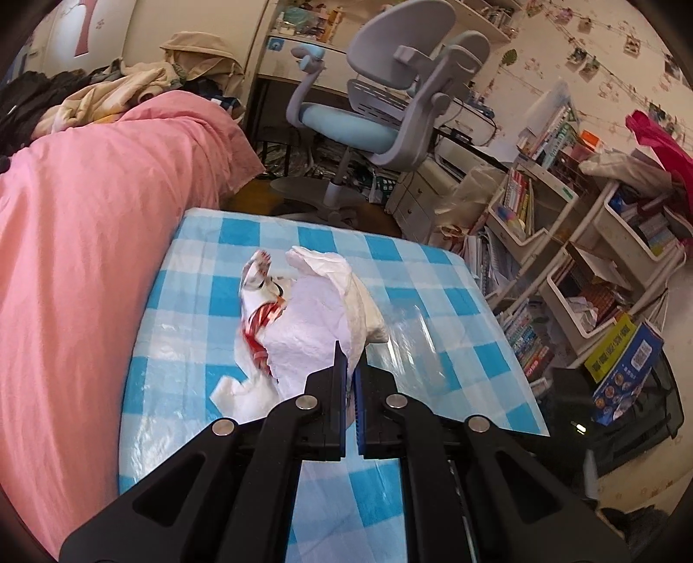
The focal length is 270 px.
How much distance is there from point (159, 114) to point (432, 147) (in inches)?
48.93

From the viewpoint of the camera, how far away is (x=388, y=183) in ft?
4.783

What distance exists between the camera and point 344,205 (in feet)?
3.345

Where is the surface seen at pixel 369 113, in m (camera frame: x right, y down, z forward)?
(0.067, -0.451, 0.612)

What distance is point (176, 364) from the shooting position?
0.645 ft

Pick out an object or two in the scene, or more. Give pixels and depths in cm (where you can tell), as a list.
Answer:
- red-and-white wrapper [260,312]: 23.2 cm
- pink quilt [87,238]
- blue-checked table [433,269]: 44.4 cm
- dark bin [631,414]
- white plastic bag [321,321]

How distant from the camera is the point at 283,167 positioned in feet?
4.351

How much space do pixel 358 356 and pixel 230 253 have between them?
0.264 metres

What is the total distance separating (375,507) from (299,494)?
0.220 ft

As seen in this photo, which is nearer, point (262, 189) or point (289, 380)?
point (289, 380)

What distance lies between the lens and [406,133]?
0.562 m

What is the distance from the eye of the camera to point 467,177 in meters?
0.906

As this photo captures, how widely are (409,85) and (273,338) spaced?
0.697 meters

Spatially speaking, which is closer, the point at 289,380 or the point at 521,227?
the point at 289,380

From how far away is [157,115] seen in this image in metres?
0.404

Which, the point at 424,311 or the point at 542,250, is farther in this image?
the point at 542,250

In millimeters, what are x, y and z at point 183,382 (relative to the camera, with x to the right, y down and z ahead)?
(-140, 87, 190)

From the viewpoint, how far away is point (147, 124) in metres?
0.358
